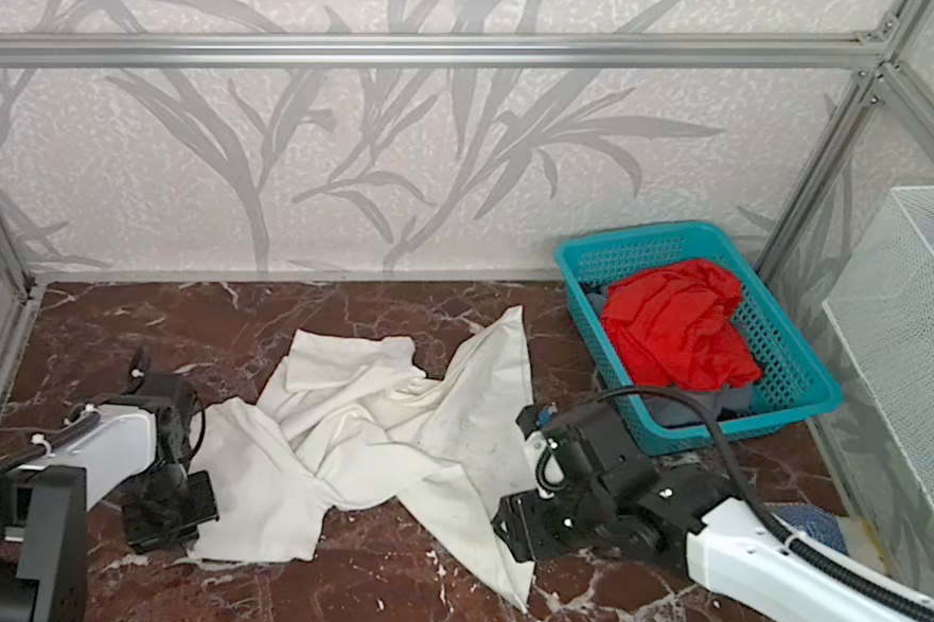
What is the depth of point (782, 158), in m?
1.13
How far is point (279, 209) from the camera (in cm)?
118.7
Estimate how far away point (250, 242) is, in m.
1.24
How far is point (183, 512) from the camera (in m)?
0.85
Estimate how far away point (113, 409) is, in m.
0.70
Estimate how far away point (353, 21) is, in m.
0.97
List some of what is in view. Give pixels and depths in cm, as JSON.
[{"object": "red t-shirt", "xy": [670, 330], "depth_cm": 103.1}, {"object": "aluminium frame crossbar", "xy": [808, 52], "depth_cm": 97.4}]
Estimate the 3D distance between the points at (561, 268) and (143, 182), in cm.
62.2
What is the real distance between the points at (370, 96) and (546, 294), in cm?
41.8
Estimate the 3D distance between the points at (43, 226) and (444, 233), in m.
0.62
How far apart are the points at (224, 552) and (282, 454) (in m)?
0.14
